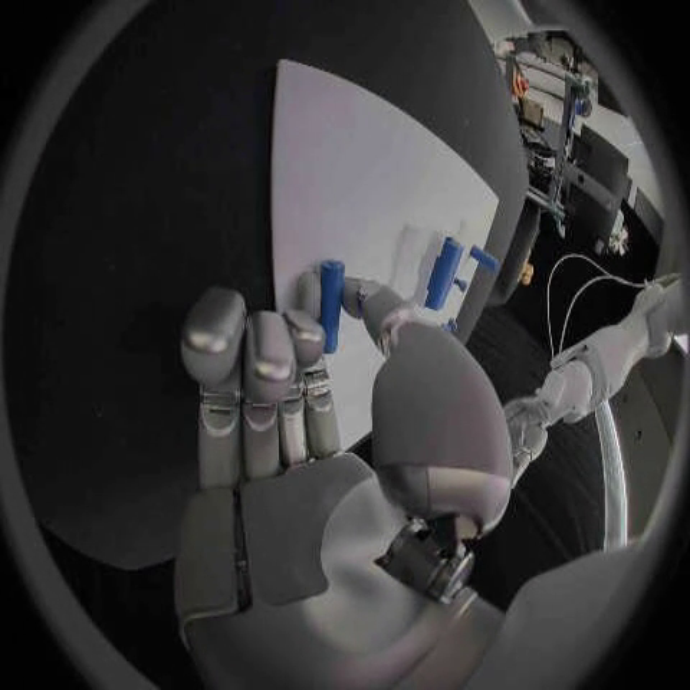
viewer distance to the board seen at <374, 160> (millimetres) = 98
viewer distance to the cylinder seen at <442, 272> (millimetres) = 166
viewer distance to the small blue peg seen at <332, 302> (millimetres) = 119
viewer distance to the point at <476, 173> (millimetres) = 165
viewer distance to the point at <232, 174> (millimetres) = 66
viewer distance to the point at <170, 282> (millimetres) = 71
